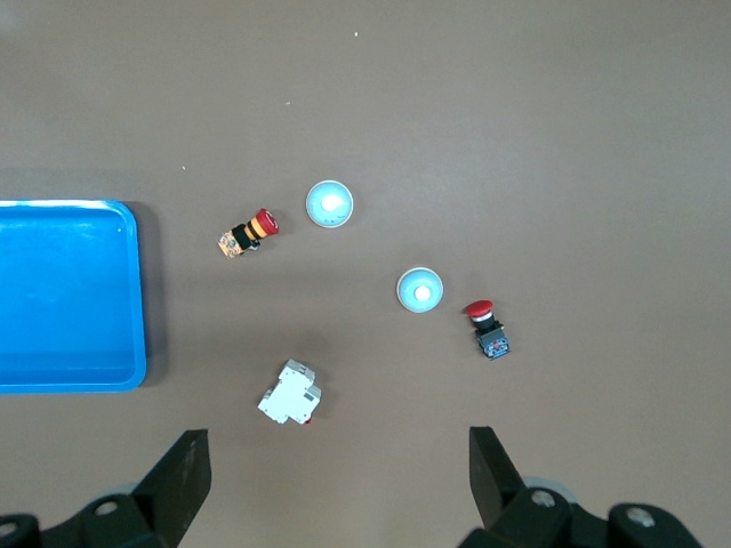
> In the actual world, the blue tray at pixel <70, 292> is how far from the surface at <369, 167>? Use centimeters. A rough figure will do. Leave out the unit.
46
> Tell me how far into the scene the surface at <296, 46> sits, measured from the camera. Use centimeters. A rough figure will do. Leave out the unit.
58
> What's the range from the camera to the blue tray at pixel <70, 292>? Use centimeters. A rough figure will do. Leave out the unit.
62
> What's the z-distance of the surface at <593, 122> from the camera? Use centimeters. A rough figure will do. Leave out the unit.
60
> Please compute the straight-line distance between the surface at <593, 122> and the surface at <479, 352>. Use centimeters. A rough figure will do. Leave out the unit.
36
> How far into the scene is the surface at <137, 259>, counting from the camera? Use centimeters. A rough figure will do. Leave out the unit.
58
